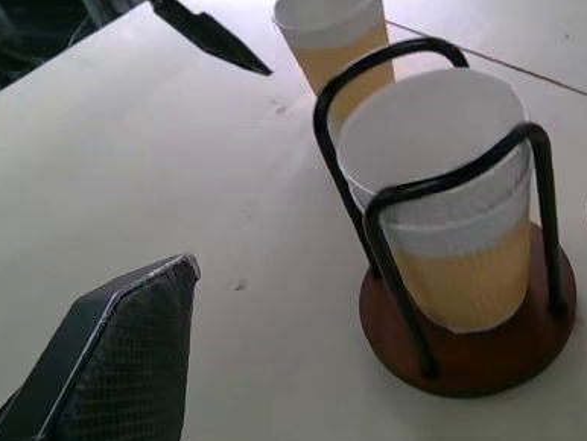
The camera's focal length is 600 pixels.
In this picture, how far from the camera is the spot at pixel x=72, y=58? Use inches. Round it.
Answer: 25 in
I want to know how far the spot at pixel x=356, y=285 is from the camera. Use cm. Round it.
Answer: 30 cm
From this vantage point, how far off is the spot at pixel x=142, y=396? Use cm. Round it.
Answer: 8 cm
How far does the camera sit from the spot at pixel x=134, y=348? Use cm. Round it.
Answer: 8 cm
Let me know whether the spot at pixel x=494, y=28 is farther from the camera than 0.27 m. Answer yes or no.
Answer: yes
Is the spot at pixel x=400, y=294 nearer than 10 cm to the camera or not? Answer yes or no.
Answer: no
